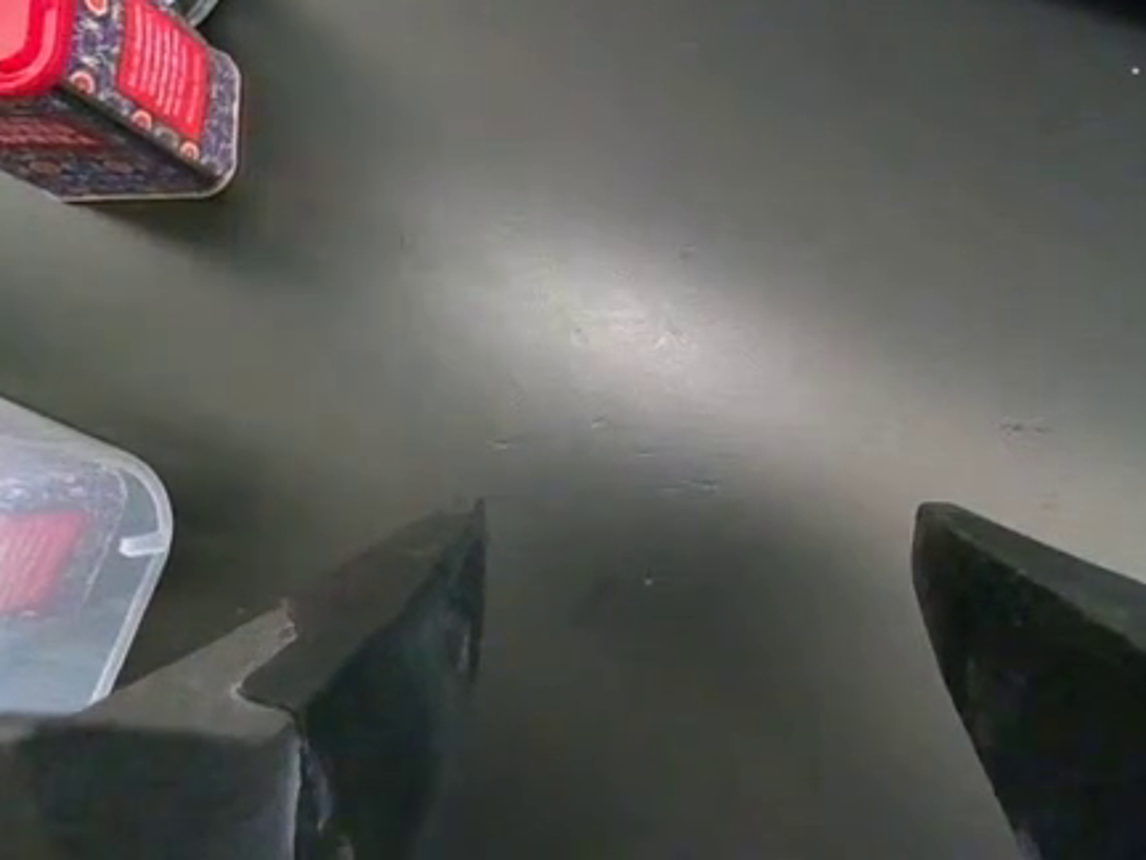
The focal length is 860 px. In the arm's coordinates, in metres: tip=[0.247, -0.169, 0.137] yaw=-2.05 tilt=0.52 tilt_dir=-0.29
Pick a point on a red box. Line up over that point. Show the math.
Red box: pixel (6, 38)
Going straight down, the gripper lands at: (705, 525)
Gap right in the image: about -0.154 m
Gap up in the image: about 0.107 m
Image right, in the arm's axes = (cos(yaw), sin(yaw)) = (cos(-2.05), sin(-2.05)) = (-0.461, -0.887)
Image up, in the arm's axes = (-sin(yaw), cos(yaw)) = (0.887, -0.461)
Move = gap right * image right + gap up * image up = -0.154 * (-0.461, -0.887) + 0.107 * (0.887, -0.461) = (0.166, 0.087) m
Goal = tip + move = (0.247, -0.169) + (0.166, 0.087) = (0.413, -0.082) m
Length of the move = sqrt(0.166^2 + 0.087^2) = 0.187 m
Lined up already (within 0.02 m)? 0.187 >= 0.02, so no
